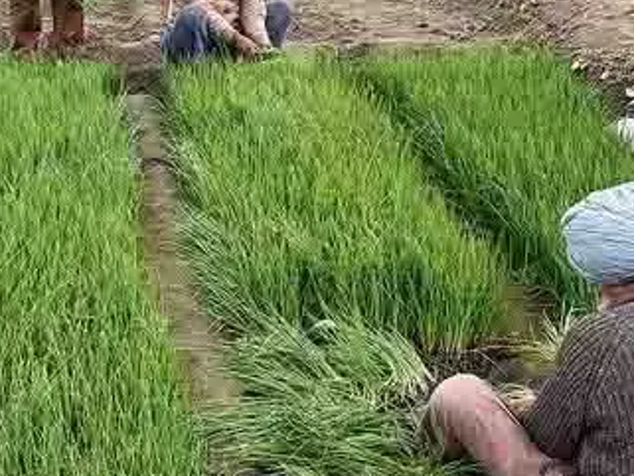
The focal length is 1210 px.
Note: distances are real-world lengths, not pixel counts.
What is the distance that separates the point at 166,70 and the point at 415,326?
2.62m

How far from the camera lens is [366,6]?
819 centimetres

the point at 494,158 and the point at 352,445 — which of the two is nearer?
the point at 352,445

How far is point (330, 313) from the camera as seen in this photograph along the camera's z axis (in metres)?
3.12

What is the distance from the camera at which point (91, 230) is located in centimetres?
328

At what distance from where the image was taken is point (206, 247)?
11.4ft

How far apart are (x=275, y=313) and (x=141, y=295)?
36 centimetres

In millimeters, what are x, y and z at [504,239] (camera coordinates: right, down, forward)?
(562, 6, 3826)

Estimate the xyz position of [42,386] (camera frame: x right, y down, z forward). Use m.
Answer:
(-0.56, 0.31, 2.44)

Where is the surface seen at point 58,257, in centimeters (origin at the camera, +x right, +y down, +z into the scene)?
(-67, 5, 308)

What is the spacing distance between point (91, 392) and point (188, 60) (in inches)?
123

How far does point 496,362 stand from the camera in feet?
10.6

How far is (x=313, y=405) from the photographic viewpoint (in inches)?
105

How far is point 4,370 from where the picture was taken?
8.34ft

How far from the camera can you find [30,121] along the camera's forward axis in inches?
167

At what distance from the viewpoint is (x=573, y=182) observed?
12.8 feet

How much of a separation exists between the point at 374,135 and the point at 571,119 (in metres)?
0.74

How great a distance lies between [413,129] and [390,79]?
596 millimetres

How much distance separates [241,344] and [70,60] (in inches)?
114

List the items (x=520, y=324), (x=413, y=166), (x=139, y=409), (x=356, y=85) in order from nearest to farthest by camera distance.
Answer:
1. (x=139, y=409)
2. (x=520, y=324)
3. (x=413, y=166)
4. (x=356, y=85)

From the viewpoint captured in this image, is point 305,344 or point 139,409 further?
point 305,344

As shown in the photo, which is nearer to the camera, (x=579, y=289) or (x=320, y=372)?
(x=320, y=372)

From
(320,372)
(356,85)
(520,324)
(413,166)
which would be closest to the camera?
(320,372)
